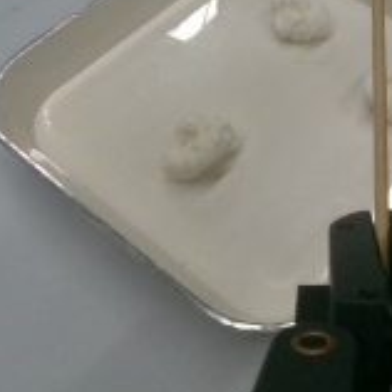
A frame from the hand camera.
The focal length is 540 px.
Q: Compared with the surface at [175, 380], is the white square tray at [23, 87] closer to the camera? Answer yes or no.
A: No
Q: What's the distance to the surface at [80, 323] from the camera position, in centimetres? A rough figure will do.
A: 18cm
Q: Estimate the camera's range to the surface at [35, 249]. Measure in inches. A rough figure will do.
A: 8in
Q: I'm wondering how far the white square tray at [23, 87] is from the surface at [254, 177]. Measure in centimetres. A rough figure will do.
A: 9cm
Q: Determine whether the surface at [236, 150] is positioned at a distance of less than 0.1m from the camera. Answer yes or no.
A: No
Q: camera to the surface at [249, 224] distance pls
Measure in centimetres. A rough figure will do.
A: 18cm
